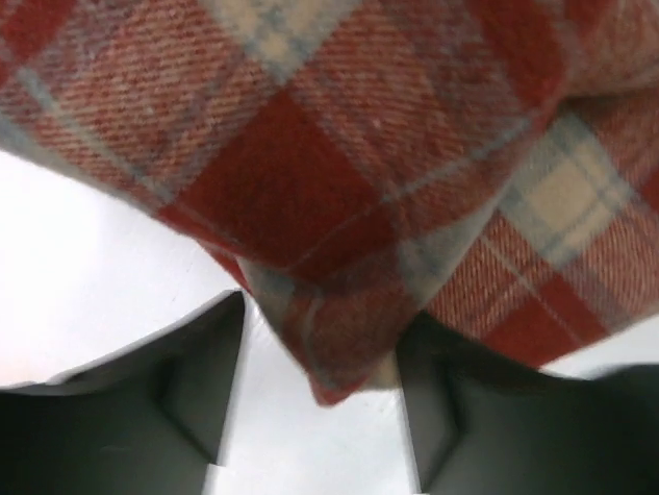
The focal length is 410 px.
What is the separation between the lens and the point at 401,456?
22.1 centimetres

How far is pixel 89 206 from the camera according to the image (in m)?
0.213

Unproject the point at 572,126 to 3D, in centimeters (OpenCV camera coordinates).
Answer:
(8.2, -4.1, 13.8)

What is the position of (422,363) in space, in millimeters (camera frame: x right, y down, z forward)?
(21, 27, 94)

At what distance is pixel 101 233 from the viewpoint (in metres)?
0.216

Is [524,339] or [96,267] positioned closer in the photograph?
[524,339]

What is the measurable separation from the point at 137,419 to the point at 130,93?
7.1cm

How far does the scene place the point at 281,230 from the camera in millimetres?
108

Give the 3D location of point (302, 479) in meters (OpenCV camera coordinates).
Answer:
(-0.016, 0.134, 0.234)

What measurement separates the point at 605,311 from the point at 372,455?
0.141 metres

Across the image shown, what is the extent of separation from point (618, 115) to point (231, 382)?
15.4cm

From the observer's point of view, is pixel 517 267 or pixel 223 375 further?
pixel 517 267

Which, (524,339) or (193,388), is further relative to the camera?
(524,339)

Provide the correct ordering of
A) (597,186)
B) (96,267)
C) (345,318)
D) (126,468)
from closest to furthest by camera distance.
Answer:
1. (126,468)
2. (345,318)
3. (597,186)
4. (96,267)

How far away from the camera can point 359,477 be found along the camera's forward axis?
228 mm

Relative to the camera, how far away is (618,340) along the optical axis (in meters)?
0.191

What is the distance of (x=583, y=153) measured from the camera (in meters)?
0.140

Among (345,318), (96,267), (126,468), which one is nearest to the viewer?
(126,468)

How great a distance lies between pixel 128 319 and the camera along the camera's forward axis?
0.739 feet

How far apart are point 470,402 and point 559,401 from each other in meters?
0.020

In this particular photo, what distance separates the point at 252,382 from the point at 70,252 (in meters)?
0.121

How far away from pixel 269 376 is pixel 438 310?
111 mm

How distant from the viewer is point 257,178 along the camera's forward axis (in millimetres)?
103
